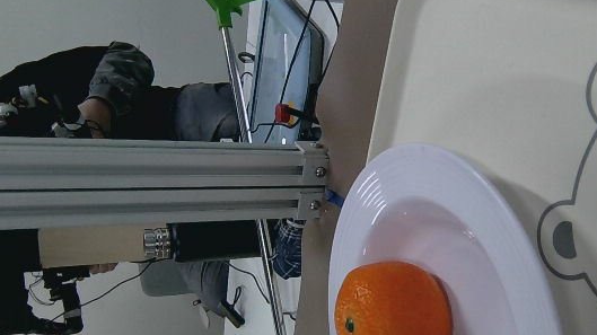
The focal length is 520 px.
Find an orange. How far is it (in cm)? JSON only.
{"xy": [392, 314], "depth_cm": 28.8}
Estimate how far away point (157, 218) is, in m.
0.40
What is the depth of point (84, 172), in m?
0.37
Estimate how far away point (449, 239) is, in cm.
30.6
